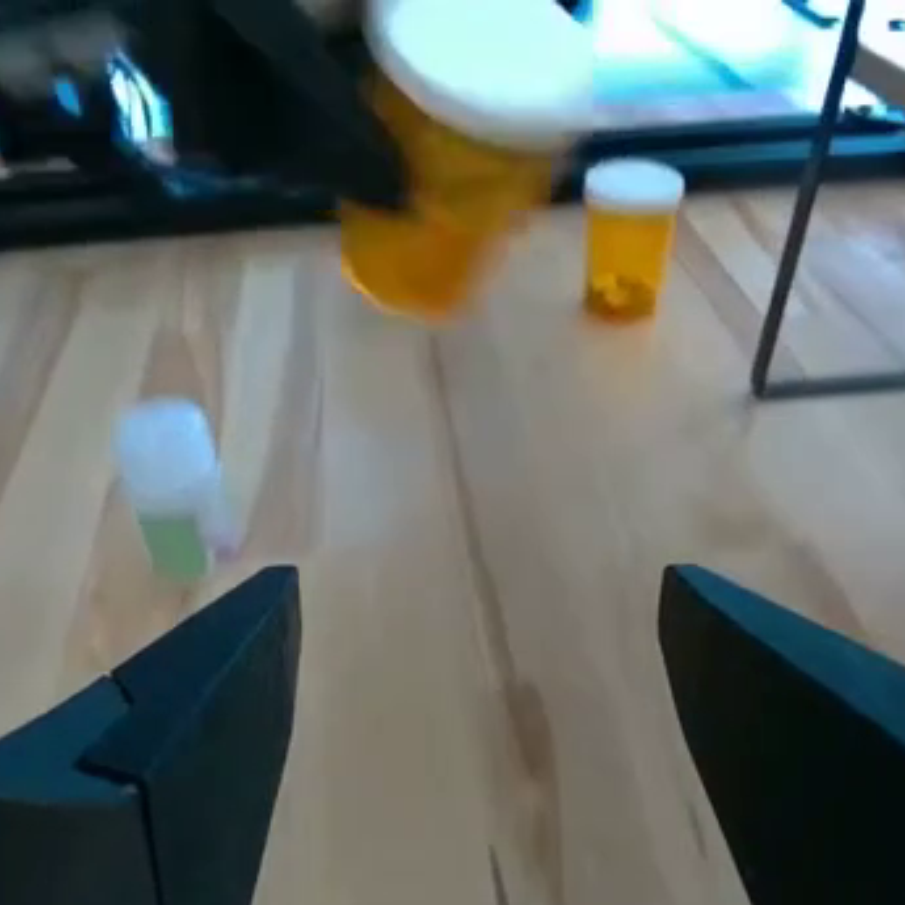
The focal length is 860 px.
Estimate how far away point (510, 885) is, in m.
0.218
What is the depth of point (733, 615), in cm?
8.8
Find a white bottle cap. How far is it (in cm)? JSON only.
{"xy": [630, 184], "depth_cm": 39.1}
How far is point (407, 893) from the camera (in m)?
0.218
